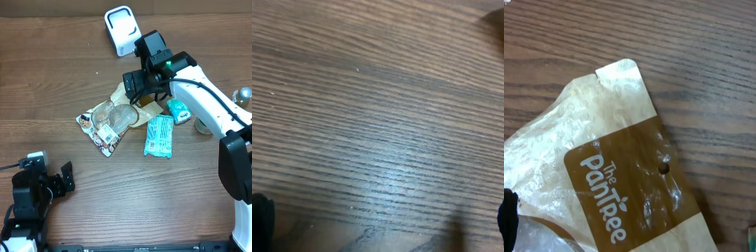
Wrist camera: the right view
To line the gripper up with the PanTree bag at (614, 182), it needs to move 22 mm left.
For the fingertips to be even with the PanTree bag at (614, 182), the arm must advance 50 mm.
